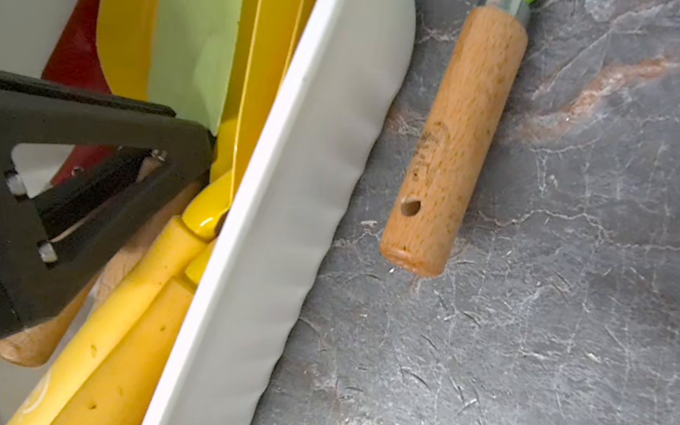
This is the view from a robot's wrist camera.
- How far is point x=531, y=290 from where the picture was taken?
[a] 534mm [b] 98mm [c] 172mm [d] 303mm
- [c]
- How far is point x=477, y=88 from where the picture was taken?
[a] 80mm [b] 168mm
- [b]
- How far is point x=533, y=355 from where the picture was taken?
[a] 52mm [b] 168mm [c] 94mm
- [b]
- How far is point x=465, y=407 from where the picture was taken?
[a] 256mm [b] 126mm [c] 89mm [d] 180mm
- [d]
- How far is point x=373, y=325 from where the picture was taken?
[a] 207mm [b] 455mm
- [a]
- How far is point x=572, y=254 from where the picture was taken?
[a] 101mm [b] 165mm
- [b]
